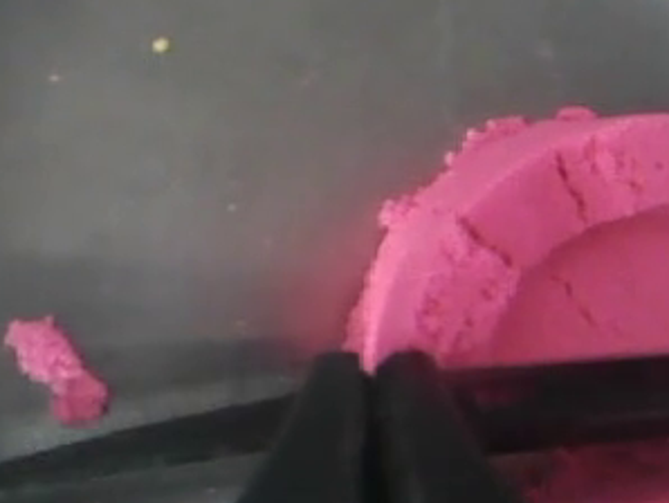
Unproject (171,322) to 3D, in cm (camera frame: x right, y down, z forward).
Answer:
(-2.1, 0.9, 14.2)

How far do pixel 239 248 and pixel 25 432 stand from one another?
3.4 centimetres

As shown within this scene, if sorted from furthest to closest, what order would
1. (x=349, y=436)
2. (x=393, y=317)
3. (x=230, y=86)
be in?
(x=230, y=86), (x=393, y=317), (x=349, y=436)

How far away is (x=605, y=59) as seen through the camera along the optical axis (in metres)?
0.160

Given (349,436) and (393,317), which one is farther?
(393,317)

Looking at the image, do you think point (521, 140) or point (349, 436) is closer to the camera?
point (349, 436)

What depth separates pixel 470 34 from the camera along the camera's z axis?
154mm

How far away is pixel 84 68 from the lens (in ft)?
0.459

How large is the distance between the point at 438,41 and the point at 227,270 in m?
0.044

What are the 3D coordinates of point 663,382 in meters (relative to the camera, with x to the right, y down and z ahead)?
(0.040, 0.016, 0.135)

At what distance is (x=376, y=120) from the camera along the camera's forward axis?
0.150 metres

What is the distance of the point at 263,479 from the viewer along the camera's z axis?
0.091 metres

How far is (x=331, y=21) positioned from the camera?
0.149 meters

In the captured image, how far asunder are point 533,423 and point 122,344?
51 millimetres

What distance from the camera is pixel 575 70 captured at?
0.159 meters

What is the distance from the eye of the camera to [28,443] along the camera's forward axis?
0.138 metres

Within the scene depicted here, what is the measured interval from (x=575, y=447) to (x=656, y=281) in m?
0.022

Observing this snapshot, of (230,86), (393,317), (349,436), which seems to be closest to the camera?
(349,436)

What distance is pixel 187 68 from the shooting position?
14.4 cm

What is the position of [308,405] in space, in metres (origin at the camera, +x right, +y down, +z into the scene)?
(-0.002, 0.014, 0.104)

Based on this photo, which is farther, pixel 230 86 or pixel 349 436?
pixel 230 86

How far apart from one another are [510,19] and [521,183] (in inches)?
1.54

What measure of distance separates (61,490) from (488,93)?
0.076 meters
